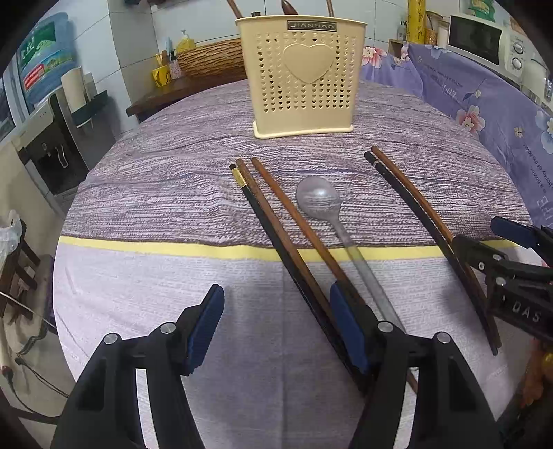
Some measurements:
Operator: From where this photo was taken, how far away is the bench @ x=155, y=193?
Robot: Roughly 7.8 in
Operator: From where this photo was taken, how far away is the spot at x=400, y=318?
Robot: Roughly 4.3 in
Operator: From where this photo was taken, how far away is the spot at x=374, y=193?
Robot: Roughly 6.9 in
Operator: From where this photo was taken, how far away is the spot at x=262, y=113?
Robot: Roughly 8.7 in
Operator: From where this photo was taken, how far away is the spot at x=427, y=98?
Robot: Roughly 23.9 in
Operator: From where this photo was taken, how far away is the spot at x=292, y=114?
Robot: Roughly 8.9 in
